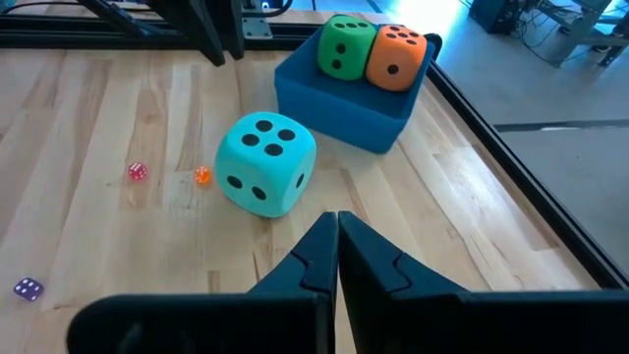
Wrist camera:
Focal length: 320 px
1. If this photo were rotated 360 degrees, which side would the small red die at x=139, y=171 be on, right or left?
Left.
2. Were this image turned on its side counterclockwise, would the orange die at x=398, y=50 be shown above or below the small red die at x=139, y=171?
Above.
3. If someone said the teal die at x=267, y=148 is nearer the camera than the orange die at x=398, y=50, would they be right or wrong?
Right.
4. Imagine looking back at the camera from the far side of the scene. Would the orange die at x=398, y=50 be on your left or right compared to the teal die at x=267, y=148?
Left.
